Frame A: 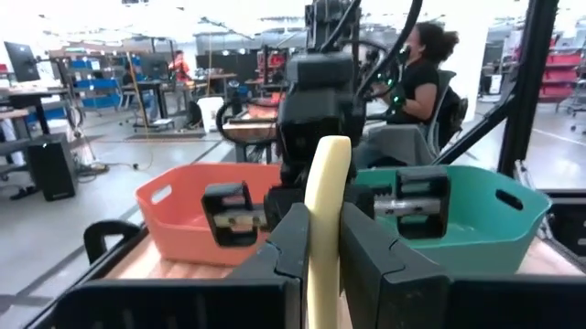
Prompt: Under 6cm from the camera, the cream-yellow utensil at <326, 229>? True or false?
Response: false

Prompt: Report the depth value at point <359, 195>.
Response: 21.1cm

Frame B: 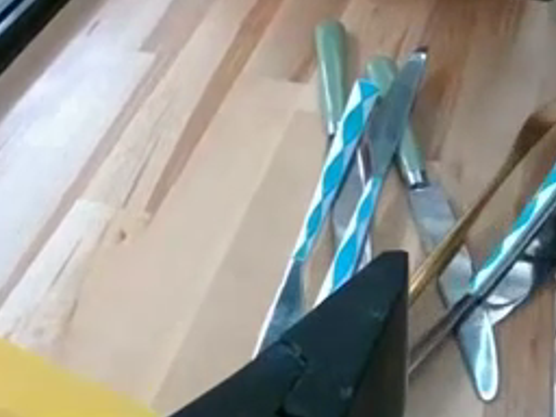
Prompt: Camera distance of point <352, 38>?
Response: 45.7cm

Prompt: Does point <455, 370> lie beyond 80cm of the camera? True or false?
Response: false

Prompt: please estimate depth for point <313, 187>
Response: 38.0cm

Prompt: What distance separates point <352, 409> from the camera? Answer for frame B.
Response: 6.3cm

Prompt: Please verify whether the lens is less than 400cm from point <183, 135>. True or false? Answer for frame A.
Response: false

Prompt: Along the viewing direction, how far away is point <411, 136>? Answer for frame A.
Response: 154.4cm

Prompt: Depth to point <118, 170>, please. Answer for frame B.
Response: 40.7cm

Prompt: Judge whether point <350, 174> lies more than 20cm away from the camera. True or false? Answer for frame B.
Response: true

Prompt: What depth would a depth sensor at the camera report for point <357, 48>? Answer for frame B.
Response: 44.8cm

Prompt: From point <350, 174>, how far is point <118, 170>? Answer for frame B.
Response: 12.7cm

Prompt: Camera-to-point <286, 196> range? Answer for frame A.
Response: 22.4cm

